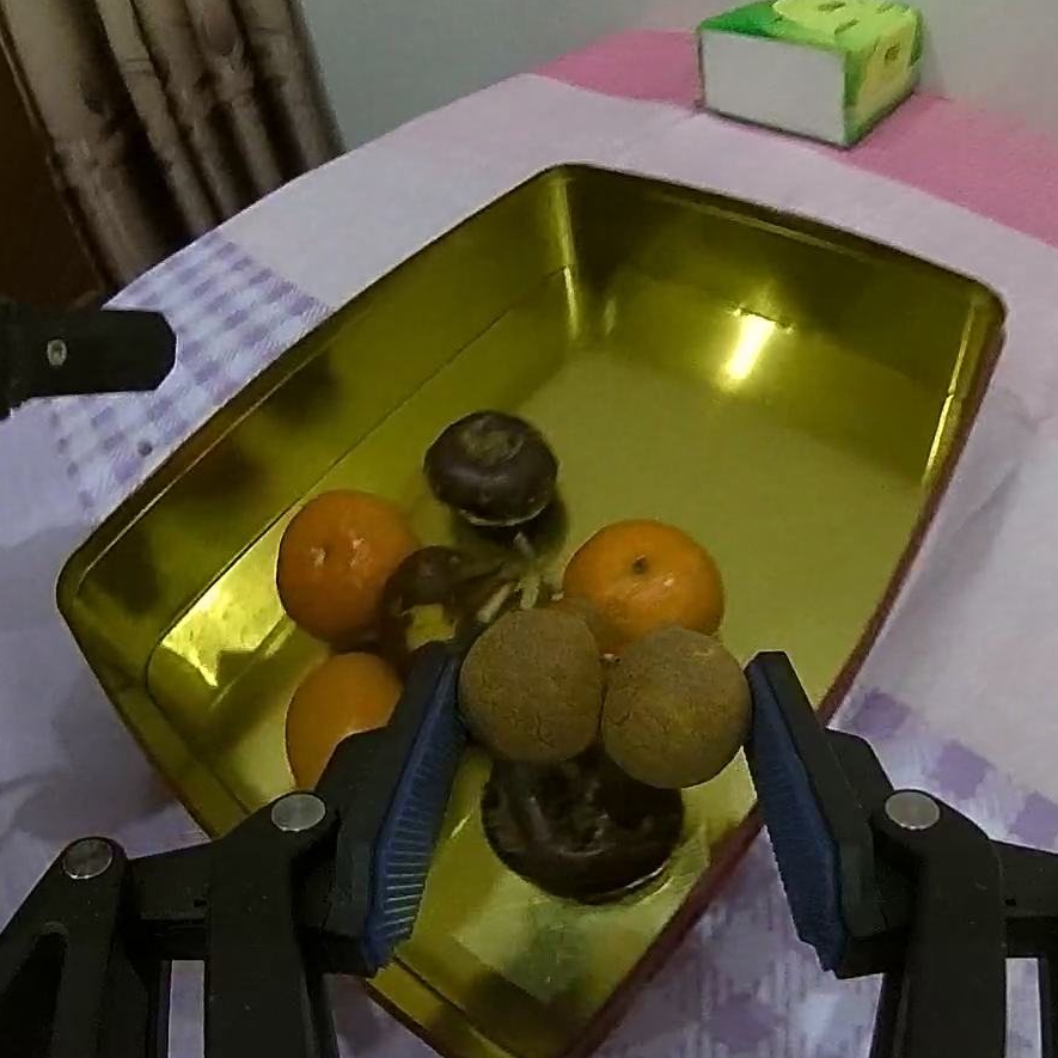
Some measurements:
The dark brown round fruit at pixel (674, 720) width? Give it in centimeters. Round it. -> I'd estimate 2 cm.
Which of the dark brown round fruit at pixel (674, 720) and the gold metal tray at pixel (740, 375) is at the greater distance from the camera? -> The more distant is the gold metal tray.
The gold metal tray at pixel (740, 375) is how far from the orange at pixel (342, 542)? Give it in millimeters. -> Best guess: 141 mm.
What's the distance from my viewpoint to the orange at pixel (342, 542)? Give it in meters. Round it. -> Somewhere near 0.18 m.
